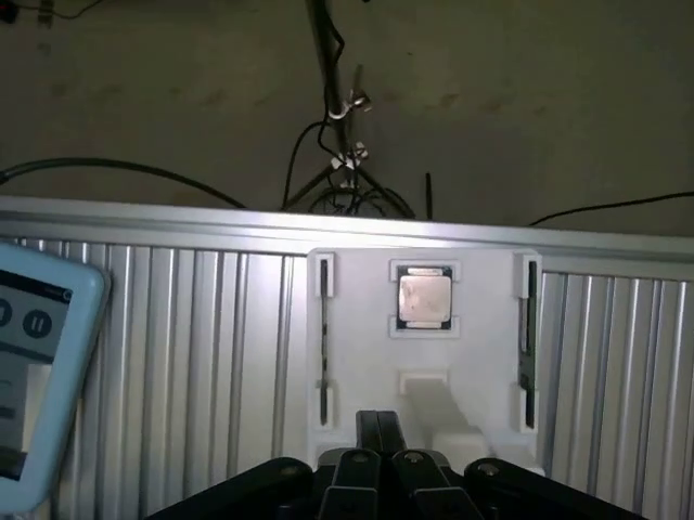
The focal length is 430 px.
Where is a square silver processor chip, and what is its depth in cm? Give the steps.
Position in the image: (425, 287)
Edges: (424, 268), (424, 328)
Span in the image = 328 - 268 = 60 px
Physical span ≈ 5.0 cm
Distance from the camera = focal length * physical span / span in the image = 430 * 5.0 / 60 = 35.8 cm
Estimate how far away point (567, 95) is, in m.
1.229
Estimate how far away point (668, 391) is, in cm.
36.9
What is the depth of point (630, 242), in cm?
36.6
